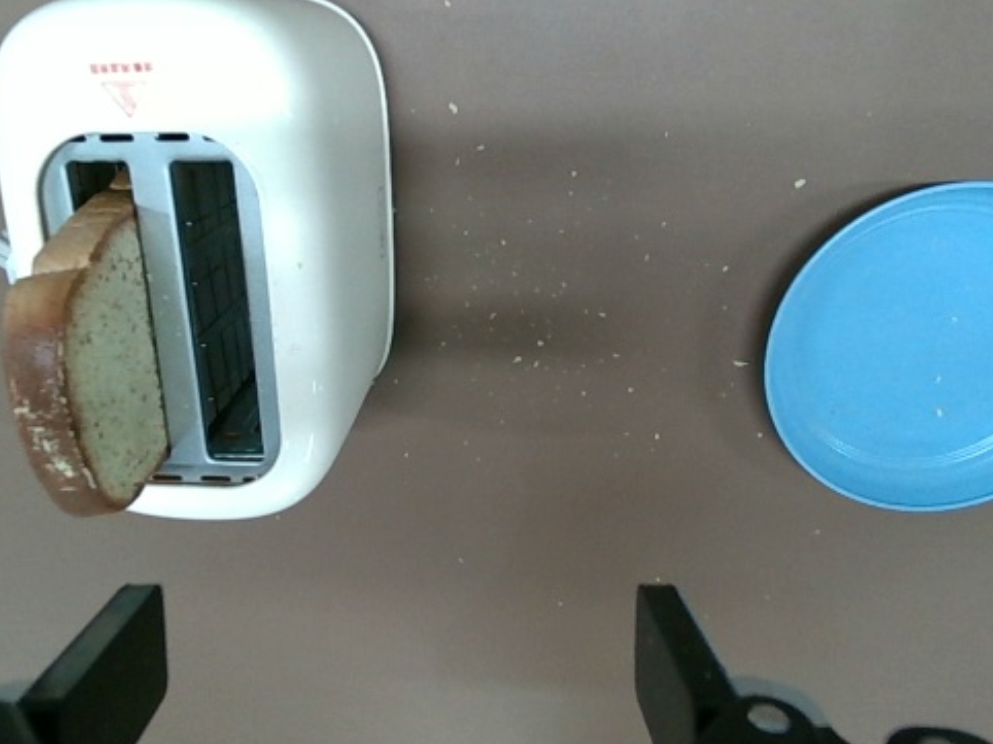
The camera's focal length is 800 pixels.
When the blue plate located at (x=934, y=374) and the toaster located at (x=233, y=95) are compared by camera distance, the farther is the blue plate.
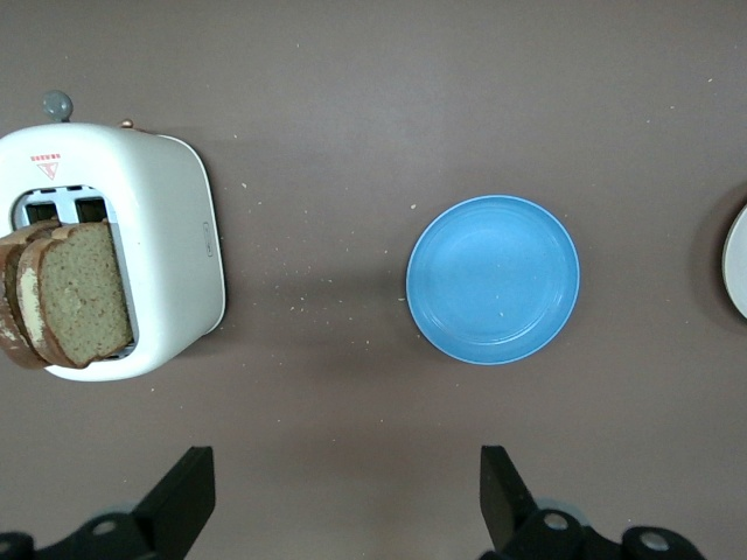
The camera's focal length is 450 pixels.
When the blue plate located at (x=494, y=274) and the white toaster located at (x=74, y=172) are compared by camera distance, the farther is the blue plate.
